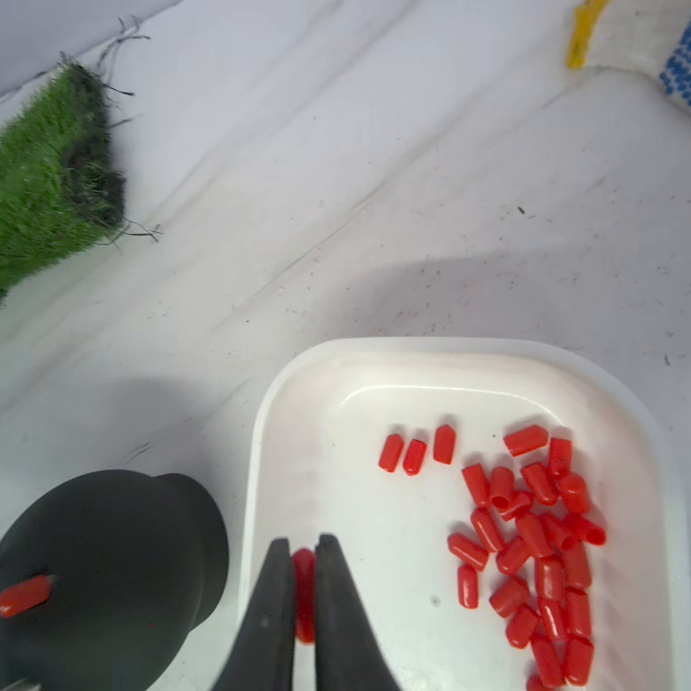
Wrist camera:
<question>Camera view: the white tray at column 359, row 387 left or right of the gripper?</question>
<answer>right</answer>
<question>How far forward, along the gripper's axis, is the white tray at column 359, row 387 from the tips of the jaws (millimeters)? No need to be exact.</question>
<answer>138 millimetres</answer>
